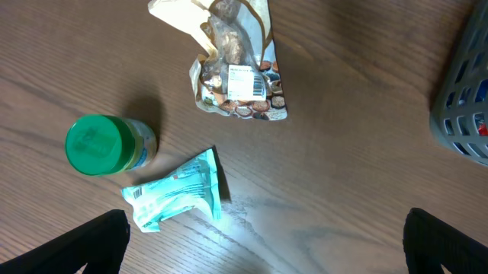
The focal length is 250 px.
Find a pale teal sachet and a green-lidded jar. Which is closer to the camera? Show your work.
Pale teal sachet: at (185, 190), depth ≈ 28.5 cm
Green-lidded jar: at (110, 145), depth ≈ 25.5 cm
Compare the depths: 25.5 < 28.5
Closer: green-lidded jar
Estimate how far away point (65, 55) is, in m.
0.353
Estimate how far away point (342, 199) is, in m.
0.310
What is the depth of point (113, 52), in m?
0.346
